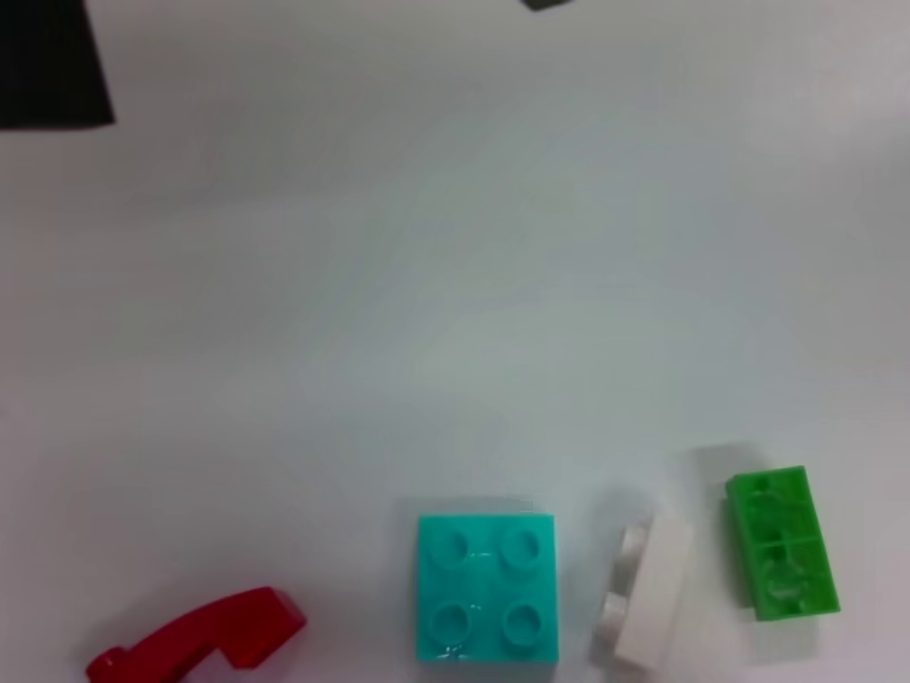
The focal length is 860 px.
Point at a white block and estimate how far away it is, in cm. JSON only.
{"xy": [636, 622], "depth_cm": 18.9}
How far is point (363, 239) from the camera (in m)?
0.237
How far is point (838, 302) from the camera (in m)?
0.223
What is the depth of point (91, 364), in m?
0.231
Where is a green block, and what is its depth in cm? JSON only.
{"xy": [769, 504], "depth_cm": 19.9}
